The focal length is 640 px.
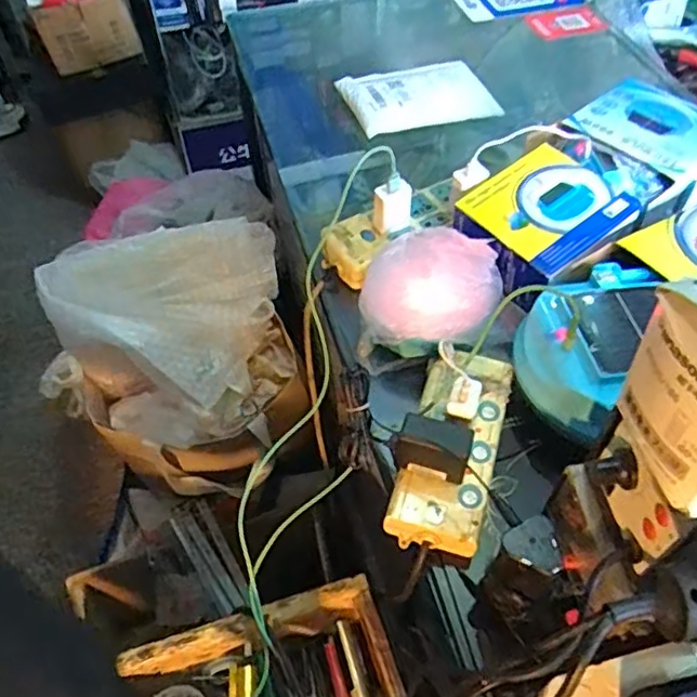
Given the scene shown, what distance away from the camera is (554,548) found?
424 mm

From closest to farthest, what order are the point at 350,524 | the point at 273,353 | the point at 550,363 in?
the point at 550,363
the point at 273,353
the point at 350,524

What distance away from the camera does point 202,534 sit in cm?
94.4

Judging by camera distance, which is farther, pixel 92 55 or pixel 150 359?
pixel 92 55

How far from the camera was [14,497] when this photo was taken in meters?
1.453

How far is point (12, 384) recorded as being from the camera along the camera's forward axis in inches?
61.57

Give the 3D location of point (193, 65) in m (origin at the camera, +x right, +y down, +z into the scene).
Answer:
(-0.417, -0.760, 1.727)

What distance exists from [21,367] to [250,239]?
3.596ft

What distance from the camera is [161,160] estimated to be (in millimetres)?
1873

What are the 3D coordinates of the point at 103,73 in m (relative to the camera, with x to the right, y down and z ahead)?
(-0.636, -0.715, 1.669)

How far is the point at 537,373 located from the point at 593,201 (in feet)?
0.672

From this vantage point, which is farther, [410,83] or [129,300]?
[410,83]

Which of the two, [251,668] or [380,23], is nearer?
[251,668]

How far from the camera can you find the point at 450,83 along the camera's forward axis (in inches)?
35.83

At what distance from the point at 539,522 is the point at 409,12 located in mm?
2400

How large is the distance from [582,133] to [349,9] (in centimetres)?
202.2

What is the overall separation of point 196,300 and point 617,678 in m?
0.541

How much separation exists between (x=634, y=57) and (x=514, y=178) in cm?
152.8

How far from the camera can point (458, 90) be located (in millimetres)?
904

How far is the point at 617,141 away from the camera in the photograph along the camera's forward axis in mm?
700

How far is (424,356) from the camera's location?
0.606 m

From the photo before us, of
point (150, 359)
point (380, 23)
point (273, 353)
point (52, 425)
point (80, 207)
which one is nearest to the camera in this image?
point (150, 359)

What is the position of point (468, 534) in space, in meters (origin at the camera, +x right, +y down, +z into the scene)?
(0.089, 0.138, 0.477)
